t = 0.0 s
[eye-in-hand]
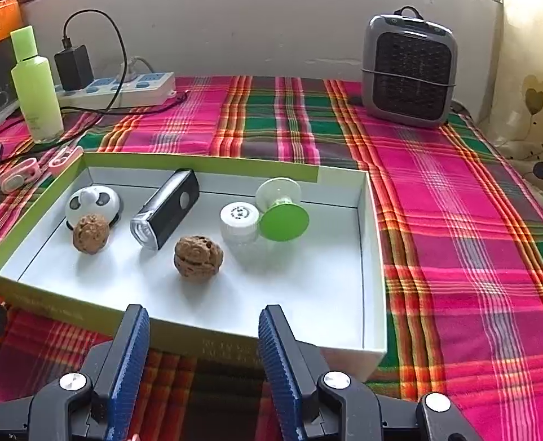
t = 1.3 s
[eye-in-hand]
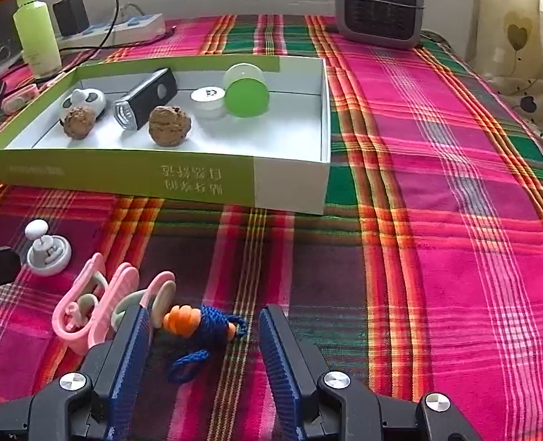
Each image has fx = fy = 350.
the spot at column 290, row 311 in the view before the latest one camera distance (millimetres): 202
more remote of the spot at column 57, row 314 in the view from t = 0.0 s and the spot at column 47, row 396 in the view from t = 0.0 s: spot at column 57, row 314 in the view from t = 0.0 s
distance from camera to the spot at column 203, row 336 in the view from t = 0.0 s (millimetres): 156
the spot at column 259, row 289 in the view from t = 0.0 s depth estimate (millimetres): 213
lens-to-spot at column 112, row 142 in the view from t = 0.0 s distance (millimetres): 349
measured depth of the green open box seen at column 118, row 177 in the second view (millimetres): 189
